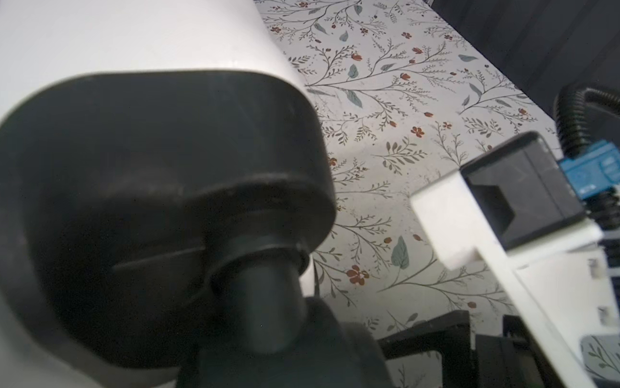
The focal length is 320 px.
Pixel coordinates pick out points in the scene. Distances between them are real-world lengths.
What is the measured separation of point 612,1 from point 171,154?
24.08 inches

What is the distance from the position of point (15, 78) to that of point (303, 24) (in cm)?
50.3

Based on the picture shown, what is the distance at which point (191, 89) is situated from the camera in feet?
0.244

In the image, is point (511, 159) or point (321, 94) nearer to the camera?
point (511, 159)

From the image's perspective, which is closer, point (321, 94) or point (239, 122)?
point (239, 122)

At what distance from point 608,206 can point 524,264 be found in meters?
0.034

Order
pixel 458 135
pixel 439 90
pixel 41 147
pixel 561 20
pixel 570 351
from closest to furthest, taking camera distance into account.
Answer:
pixel 41 147, pixel 570 351, pixel 458 135, pixel 439 90, pixel 561 20

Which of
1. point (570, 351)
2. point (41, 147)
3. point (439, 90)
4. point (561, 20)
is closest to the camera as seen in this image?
point (41, 147)

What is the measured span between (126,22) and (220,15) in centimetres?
2.7

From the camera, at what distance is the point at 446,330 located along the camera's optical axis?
6.60 inches

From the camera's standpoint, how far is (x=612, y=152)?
112 millimetres

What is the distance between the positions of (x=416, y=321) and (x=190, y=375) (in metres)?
0.251

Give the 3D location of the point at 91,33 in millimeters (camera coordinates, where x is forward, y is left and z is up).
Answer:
(82, 57, 39)

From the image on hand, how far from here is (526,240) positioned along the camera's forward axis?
0.368 feet

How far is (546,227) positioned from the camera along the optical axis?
11.0cm

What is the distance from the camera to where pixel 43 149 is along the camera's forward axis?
0.059 meters

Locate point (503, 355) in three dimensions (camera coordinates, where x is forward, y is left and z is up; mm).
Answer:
(135, -78, -62)

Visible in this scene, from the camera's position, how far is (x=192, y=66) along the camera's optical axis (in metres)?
0.080

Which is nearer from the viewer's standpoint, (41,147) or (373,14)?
(41,147)

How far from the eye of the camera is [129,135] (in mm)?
64

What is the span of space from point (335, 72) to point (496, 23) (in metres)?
0.335

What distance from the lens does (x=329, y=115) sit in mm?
405

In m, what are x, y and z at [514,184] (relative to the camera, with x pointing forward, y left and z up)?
(0.113, -0.067, 0.003)
